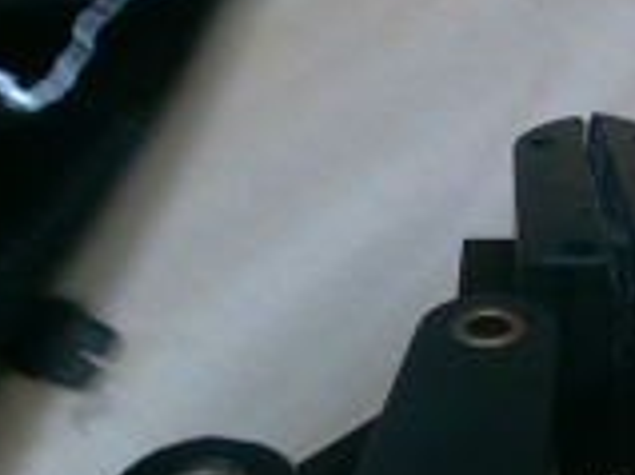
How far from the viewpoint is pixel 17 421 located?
15.6 centimetres

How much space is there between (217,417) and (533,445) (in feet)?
0.311

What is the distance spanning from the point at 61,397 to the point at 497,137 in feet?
0.281

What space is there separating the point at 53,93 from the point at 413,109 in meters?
0.061

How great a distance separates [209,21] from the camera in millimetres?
175

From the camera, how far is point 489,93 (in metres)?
0.162

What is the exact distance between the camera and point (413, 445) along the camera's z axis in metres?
0.063

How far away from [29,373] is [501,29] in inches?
4.04

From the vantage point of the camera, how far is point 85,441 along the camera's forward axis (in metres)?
0.153

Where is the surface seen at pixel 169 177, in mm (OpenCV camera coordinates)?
(-25, -11, 168)

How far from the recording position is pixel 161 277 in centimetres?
16.1

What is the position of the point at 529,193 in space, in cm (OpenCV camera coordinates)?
(2.4, -0.5, 9.5)

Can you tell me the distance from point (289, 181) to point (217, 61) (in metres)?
0.030

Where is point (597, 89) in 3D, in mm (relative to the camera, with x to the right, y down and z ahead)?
(53, -28, 158)

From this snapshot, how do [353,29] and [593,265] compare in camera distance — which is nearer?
[593,265]

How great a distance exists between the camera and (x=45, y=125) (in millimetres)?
158

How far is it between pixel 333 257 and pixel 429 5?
55 mm

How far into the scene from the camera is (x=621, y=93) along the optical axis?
0.513ft

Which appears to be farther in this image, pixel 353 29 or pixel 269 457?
pixel 353 29

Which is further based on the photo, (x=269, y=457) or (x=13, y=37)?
(x=13, y=37)

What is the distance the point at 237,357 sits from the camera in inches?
6.01
